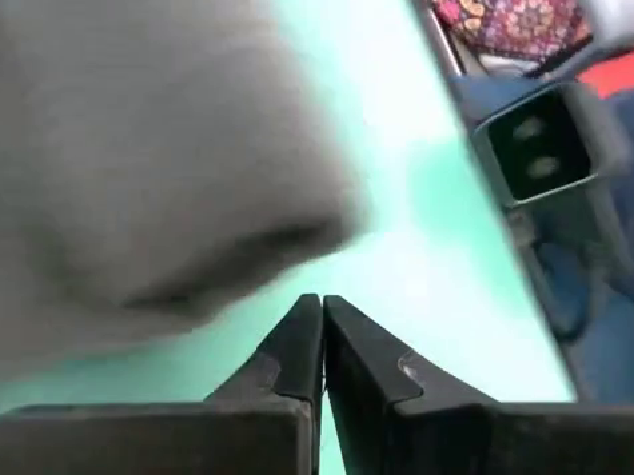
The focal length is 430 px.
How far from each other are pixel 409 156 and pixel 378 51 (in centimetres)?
5.4

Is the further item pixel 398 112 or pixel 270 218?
pixel 398 112

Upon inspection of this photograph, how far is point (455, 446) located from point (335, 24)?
0.192 m

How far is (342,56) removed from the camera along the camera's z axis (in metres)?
0.193

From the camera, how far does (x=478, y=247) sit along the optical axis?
0.208 metres

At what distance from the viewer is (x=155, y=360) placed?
108 mm

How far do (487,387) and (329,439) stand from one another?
83mm

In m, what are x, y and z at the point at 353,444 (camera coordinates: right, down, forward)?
(0.007, 0.038, 0.080)

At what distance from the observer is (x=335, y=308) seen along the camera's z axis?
97 millimetres

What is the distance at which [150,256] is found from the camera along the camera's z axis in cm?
10.2

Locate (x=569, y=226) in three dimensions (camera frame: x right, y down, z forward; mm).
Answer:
(116, -5, 208)

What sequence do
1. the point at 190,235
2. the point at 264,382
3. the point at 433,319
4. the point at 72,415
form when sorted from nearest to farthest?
the point at 72,415, the point at 264,382, the point at 190,235, the point at 433,319

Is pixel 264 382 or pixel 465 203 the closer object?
pixel 264 382

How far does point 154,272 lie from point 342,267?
73 millimetres

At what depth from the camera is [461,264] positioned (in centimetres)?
19.7

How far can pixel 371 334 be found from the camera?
8.3 cm

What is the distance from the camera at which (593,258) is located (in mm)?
205

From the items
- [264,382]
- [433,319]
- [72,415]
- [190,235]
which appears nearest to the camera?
[72,415]

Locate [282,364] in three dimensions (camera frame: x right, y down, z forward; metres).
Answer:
(-0.006, 0.020, 0.069)

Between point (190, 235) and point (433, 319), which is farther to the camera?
point (433, 319)

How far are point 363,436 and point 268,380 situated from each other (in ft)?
0.069

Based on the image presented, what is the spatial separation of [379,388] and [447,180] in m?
0.161

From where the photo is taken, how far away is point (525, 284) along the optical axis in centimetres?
22.2
